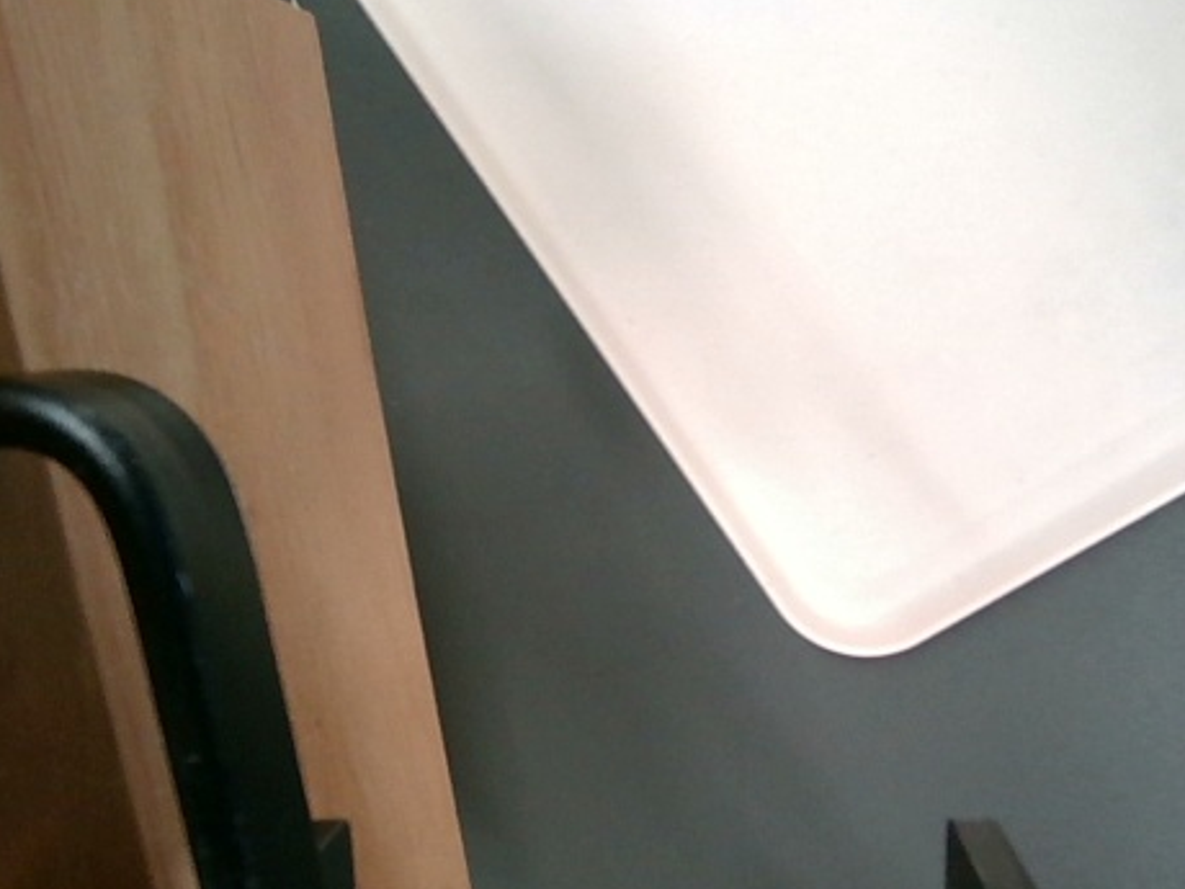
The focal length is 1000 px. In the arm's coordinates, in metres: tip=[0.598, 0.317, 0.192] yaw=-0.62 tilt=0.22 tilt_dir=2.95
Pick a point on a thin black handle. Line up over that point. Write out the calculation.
Thin black handle: pixel (191, 622)
Going straight down, the gripper lands at: (798, 521)
Offset right in the image ≈ -0.028 m
Offset up in the image ≈ 0.053 m, after correcting for the viewing angle (in raw pixels, the point is below the landing spot)
Image right, in the arm's axes = (cos(yaw), sin(yaw)) = (cos(-0.62), sin(-0.62)) = (0.814, -0.581)
Image up, in the arm's axes = (-sin(yaw), cos(yaw)) = (0.581, 0.814)
Move = offset right * image right + offset up * image up = -0.028 * (0.814, -0.581) + 0.053 * (0.581, 0.814) = (0.008, 0.059) m
New position = tip + move = (0.598, 0.317) + (0.008, 0.059) = (0.606, 0.376) m
Distance to move = sqrt(0.008^2 + 0.059^2) = 0.060 m
Already lined up (within 0.02 m)? 0.060 >= 0.02, so no
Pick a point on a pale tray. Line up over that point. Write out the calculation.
Pale tray: pixel (951, 210)
Going straight down, the gripper lands at: (798, 521)
Offset right in the image ≈ 0.048 m
Offset up in the image ≈ 0.104 m
Image right, in the arm's axes = (cos(yaw), sin(yaw)) = (cos(-0.62), sin(-0.62)) = (0.814, -0.581)
Image up, in the arm's axes = (-sin(yaw), cos(yaw)) = (0.581, 0.814)
Move = offset right * image right + offset up * image up = 0.048 * (0.814, -0.581) + 0.104 * (0.581, 0.814) = (0.099, 0.057) m
New position = tip + move = (0.598, 0.317) + (0.099, 0.057) = (0.697, 0.374) m
Distance to move = sqrt(0.099^2 + 0.057^2) = 0.114 m
Already lined up (within 0.02 m)? 0.114 >= 0.02, so no
